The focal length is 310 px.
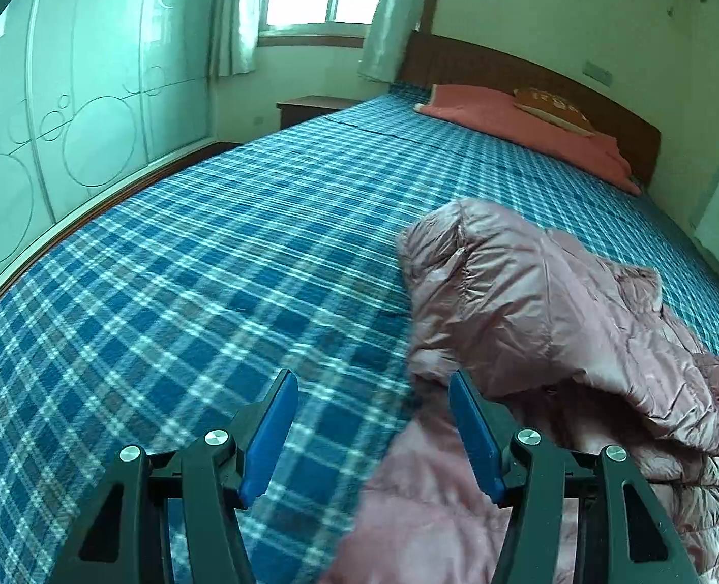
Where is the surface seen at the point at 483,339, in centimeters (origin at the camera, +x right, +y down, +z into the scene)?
(6.5, 2.5, 15.3)

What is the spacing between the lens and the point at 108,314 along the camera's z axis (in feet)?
0.590

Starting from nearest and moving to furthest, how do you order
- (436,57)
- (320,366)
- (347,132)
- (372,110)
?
(320,366), (347,132), (372,110), (436,57)

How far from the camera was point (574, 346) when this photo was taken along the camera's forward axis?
133 mm

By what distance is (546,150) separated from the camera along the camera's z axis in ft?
2.955

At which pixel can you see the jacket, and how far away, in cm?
(551, 316), 14.2 cm

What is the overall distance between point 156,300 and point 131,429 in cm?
10.3

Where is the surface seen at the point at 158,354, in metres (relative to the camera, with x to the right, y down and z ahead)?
(-0.128, 0.038, 0.166)

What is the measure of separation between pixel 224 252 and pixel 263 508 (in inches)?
7.95

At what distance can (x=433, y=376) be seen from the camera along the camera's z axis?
0.159 m

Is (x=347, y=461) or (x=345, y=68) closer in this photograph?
(x=347, y=461)

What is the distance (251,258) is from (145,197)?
0.212 m

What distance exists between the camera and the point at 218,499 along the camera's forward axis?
51 mm

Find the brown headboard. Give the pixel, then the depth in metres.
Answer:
[527, 73], 1.070 metres

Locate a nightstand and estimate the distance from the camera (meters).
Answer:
(308, 106), 1.276 meters

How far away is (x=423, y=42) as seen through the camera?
45.49 inches

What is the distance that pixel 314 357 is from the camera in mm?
183

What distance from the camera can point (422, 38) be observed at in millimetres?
1146

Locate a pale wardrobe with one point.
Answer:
(69, 122)

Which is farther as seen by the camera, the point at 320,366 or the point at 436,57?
the point at 436,57

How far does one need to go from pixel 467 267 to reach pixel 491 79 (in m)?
1.505

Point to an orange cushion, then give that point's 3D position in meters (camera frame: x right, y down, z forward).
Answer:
[551, 106], at (0.750, -0.745, 0.909)
